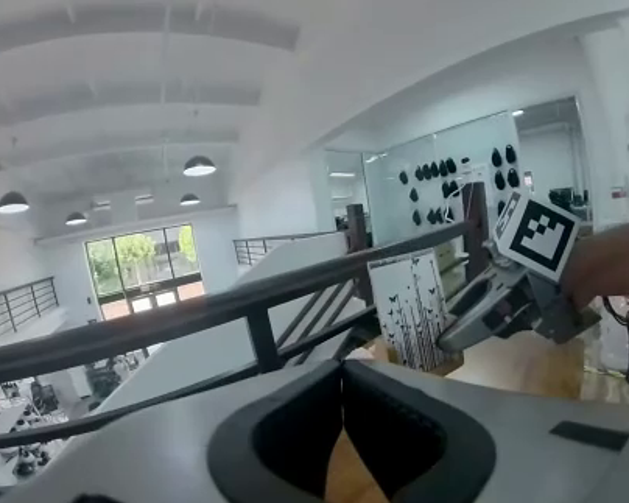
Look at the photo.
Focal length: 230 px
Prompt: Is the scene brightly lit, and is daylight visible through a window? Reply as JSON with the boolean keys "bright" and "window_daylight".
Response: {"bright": true, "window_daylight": true}

Prompt: Check which of the surface at x=461, y=148 and the spot at x=411, y=312 is farther from the camera. Answer in a sentence.
Response: Of the surface at x=461, y=148 and the spot at x=411, y=312, the more remote from the camera is the surface at x=461, y=148.

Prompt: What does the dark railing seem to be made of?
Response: Painted metal or wood

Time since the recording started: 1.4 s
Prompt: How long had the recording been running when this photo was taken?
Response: 1.4 s

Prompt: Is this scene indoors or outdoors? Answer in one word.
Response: Indoors

